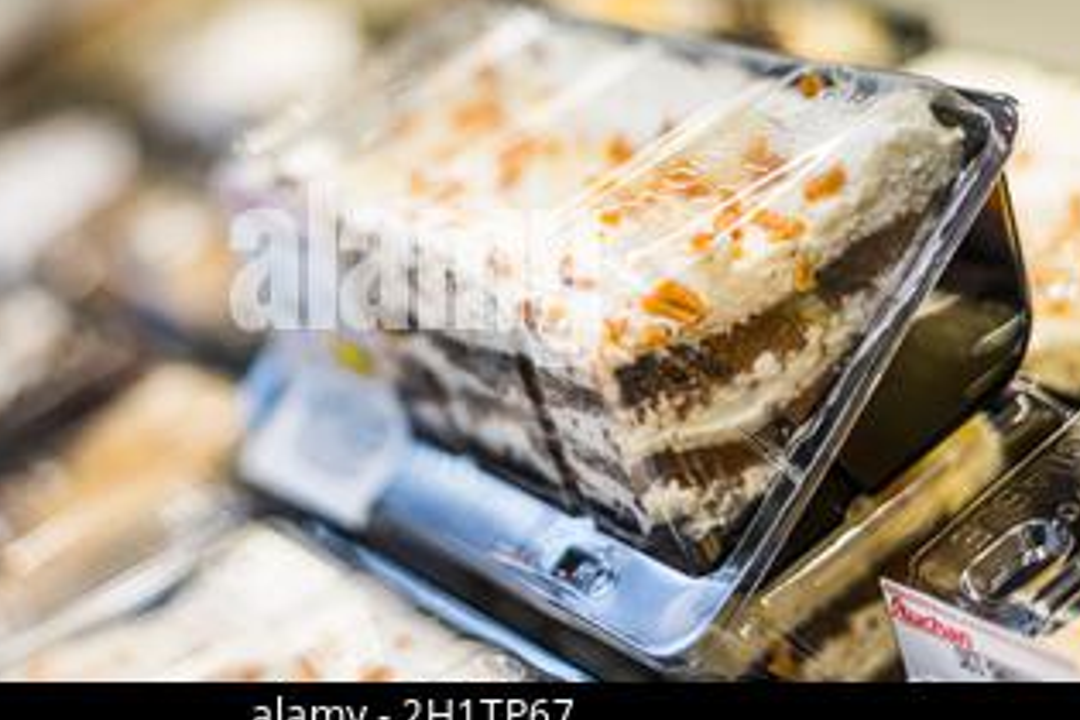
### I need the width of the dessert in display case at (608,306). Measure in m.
Just about 0.162 metres.

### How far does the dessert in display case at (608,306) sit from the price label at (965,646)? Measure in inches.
~4.0 inches

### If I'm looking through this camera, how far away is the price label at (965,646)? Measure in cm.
49.8 centimetres from the camera.

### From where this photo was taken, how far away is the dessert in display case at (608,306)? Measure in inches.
That's 21.1 inches.

